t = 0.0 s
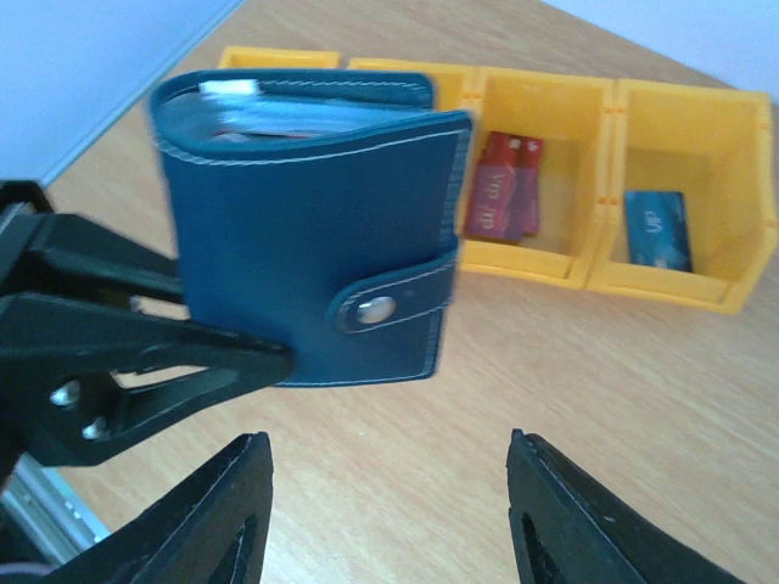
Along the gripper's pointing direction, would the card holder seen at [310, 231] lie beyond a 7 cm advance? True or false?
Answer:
false
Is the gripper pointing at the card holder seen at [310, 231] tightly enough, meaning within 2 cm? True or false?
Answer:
false
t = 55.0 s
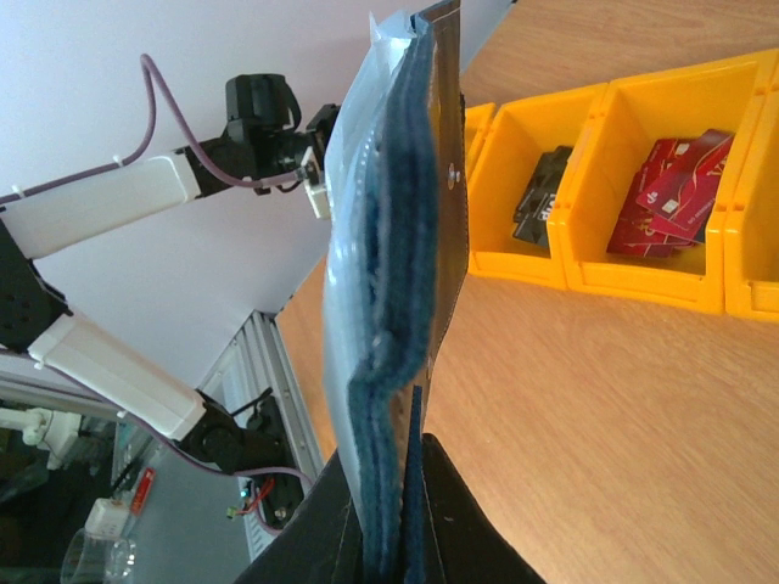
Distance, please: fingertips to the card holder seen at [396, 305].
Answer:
4.3 cm
